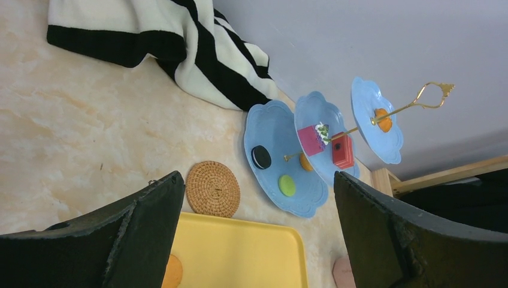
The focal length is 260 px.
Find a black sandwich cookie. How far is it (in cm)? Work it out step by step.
Position in the image: (262, 159)
Edges: (255, 146), (266, 168)
Apparent size = sqrt((266 - 255)**2 + (168 - 146)**2) = 25 px
True size ~ 4.6 cm
Depth = focal length * true size / apparent size = 260 * 4.6 / 25 = 47.8 cm
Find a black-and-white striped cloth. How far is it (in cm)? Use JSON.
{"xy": [117, 31], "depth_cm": 32.8}
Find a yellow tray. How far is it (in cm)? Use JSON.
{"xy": [235, 253], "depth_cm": 38.3}
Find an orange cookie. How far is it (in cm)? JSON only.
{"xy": [172, 272], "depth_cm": 30.4}
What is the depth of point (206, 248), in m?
0.354
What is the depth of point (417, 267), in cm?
7.1
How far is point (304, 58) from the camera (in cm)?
63.4
